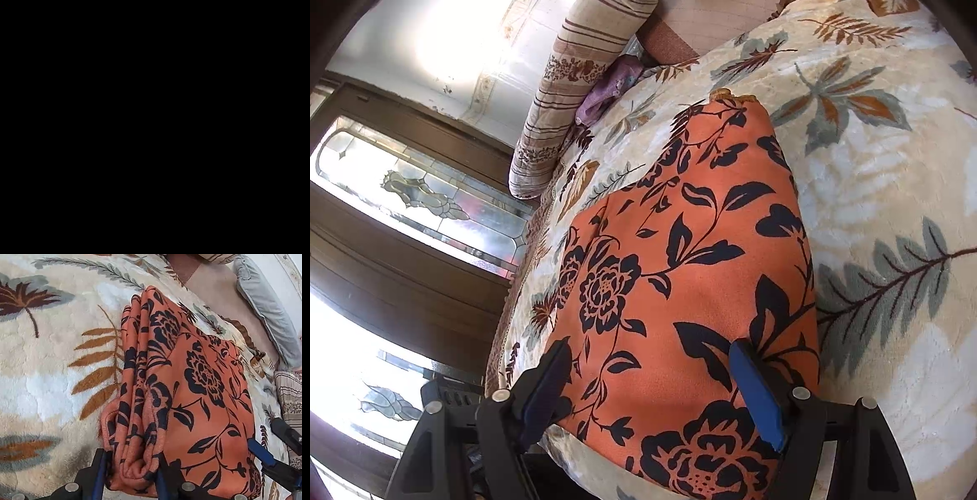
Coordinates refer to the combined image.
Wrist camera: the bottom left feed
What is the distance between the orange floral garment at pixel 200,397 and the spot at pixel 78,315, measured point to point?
0.157m
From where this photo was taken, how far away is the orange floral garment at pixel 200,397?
0.173m
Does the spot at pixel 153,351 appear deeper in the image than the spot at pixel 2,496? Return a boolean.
true
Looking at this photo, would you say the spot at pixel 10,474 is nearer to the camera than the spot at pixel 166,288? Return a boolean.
true
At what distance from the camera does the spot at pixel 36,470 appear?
0.083m
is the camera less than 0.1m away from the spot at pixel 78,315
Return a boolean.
false
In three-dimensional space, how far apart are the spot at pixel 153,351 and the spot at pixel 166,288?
0.320m
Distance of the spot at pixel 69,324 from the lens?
0.165m
